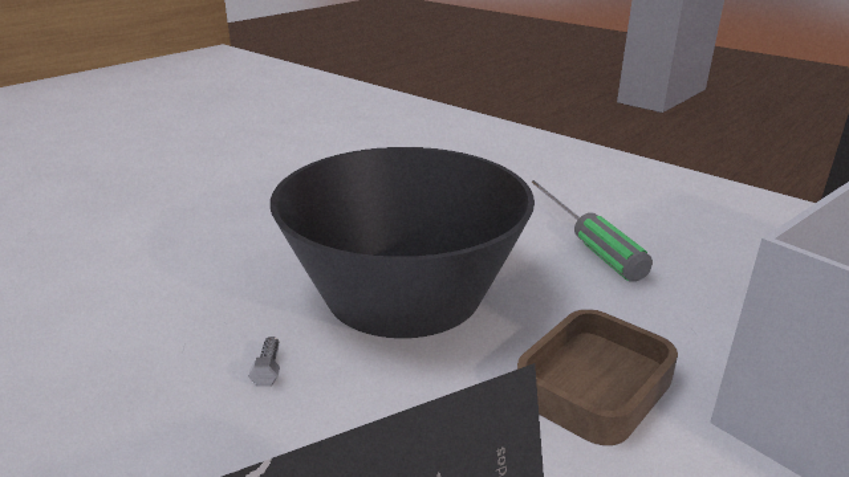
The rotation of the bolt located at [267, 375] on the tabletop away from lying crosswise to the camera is 88 degrees.
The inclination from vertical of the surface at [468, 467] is 15 degrees.
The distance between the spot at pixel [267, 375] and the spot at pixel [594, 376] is 16 cm.
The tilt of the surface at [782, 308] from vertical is 0 degrees.
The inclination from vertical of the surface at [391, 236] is 23 degrees.
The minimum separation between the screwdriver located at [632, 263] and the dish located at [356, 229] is 7 cm.
